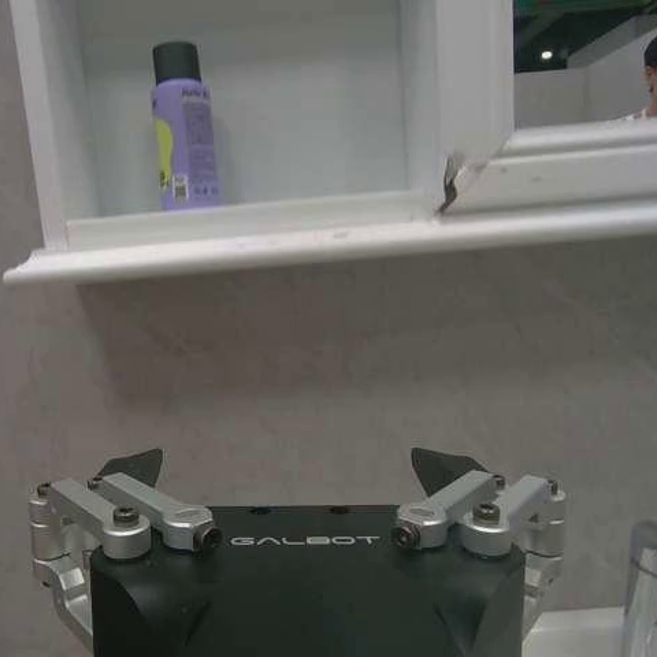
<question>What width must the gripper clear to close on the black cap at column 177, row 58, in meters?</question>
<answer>approximately 0.032 meters</answer>
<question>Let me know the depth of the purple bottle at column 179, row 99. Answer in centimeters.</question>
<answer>approximately 38.4 centimeters</answer>
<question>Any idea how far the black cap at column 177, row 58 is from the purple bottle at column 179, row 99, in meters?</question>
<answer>approximately 0.031 meters</answer>
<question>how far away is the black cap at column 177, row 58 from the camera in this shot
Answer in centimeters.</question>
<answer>approximately 38.5 centimeters</answer>
